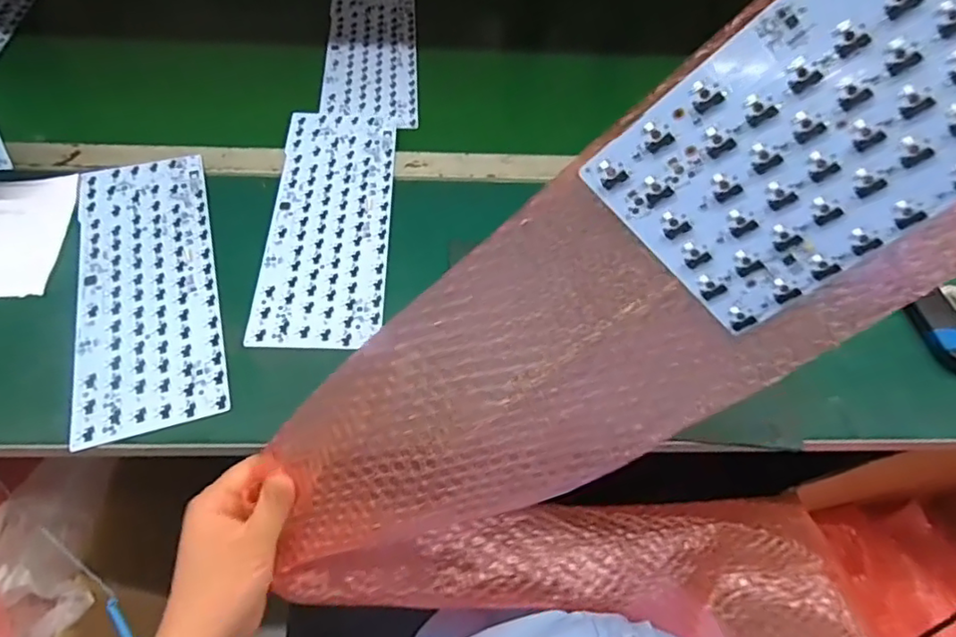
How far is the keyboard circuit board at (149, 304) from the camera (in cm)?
54.5
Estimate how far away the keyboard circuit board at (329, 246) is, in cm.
60.3
